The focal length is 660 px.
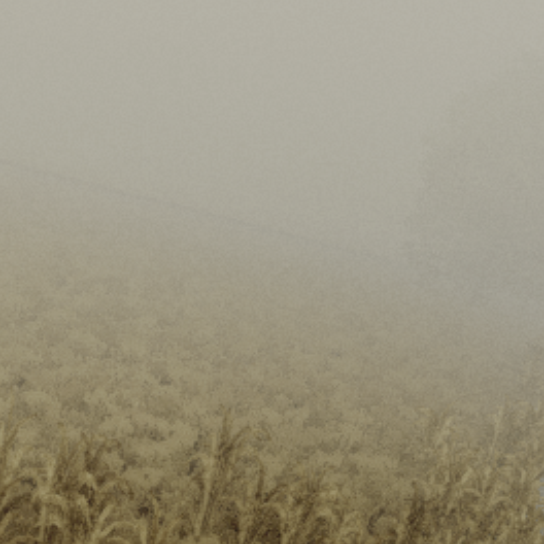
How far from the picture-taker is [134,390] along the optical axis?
12.8 metres

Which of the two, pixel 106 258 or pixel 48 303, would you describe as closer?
pixel 48 303

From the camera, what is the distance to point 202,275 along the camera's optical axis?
27666mm

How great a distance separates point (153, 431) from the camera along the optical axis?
11.6 metres

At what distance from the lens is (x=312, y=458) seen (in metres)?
11.6

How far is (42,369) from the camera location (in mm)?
13200

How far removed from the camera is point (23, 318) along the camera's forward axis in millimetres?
16622

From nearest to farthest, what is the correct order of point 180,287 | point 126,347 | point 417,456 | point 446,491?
point 446,491 → point 417,456 → point 126,347 → point 180,287

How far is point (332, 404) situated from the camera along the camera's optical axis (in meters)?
14.0

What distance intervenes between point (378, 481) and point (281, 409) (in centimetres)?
343

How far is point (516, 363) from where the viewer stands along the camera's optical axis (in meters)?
26.0

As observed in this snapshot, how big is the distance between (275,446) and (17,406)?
4280mm

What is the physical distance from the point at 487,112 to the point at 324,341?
29110 millimetres

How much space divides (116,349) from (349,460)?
19.4ft

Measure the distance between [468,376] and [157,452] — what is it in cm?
1450

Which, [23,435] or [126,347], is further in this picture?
[126,347]

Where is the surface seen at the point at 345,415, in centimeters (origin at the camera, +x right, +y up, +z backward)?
(163, -311, -1397)

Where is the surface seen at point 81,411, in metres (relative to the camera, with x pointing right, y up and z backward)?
(-3.11, -2.41, -11.84)

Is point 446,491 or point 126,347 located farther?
point 126,347

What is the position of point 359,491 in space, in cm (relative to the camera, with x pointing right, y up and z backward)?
(149, -368, -1068)

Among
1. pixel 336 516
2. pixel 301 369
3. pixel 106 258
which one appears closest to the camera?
pixel 336 516

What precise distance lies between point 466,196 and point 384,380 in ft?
89.3

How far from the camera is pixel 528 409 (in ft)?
47.0
